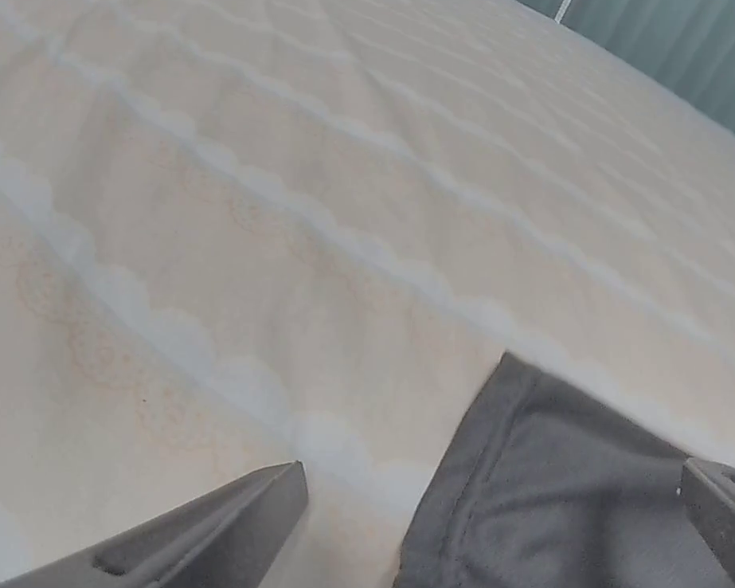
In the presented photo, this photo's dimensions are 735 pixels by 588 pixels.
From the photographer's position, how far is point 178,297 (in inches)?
5.44

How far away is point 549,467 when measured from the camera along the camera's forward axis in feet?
0.39

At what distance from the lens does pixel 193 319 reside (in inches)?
5.30

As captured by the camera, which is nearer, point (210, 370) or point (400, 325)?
point (210, 370)

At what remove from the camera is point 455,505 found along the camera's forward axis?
11.2 cm

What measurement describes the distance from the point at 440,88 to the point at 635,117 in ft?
1.15

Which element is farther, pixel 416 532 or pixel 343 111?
pixel 343 111

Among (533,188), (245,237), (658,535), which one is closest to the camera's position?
(658,535)

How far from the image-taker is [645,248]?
0.757ft

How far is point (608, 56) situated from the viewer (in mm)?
838

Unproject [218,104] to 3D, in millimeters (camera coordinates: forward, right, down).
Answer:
(215, -85, -99)

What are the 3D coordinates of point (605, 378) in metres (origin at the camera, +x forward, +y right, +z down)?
(0.155, 0.099, 0.038)

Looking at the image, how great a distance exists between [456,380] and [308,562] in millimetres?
74

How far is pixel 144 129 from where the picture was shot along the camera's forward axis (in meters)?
0.19

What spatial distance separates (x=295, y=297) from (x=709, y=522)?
13.9 centimetres

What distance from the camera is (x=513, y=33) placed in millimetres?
575

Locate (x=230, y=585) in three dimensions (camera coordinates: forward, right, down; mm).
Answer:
(73, -30, 56)

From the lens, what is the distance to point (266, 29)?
30.4 centimetres

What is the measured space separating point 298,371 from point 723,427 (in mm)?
194

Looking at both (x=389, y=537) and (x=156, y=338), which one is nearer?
(x=389, y=537)

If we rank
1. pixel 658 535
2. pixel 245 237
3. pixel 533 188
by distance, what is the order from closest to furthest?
pixel 658 535, pixel 245 237, pixel 533 188

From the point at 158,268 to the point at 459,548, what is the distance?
0.13 metres

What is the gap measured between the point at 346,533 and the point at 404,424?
37 millimetres
